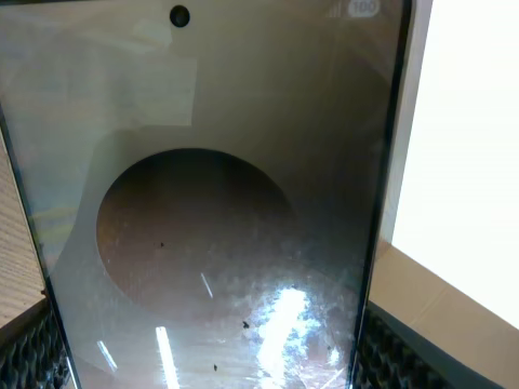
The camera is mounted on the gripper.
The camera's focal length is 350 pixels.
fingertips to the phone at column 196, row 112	55 millimeters
